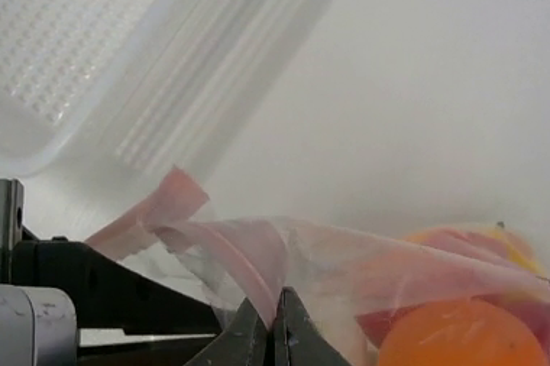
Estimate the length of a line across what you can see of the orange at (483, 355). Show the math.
Real span ≈ 8.2 cm
Edges: (378, 358), (544, 354)
Span in pixels = sqrt((544 - 378)^2 + (358 - 354)^2) = 166 px
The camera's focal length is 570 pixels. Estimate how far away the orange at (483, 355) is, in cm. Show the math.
Depth = focal length * real span / span in pixels = 570 * 8.2 / 166 = 28.2 cm
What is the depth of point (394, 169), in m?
0.440
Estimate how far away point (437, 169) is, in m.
0.437
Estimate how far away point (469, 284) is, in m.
0.275
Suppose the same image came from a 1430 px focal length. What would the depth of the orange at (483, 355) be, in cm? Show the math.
Depth = focal length * real span / span in pixels = 1430 * 8.2 / 166 = 70.6 cm
